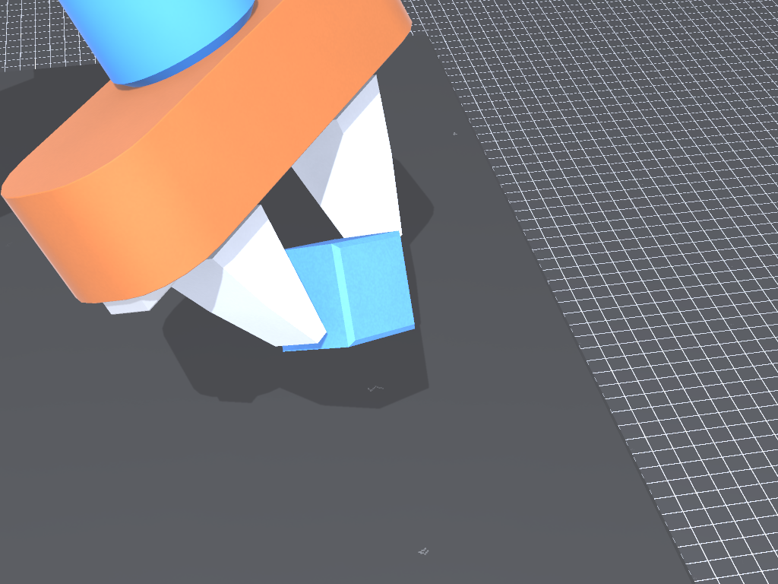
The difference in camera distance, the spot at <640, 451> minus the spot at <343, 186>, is 1.120 metres.
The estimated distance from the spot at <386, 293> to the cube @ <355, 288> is 0.012 metres.
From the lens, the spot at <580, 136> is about 2.055 metres away.
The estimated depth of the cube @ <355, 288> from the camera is 0.387 metres.
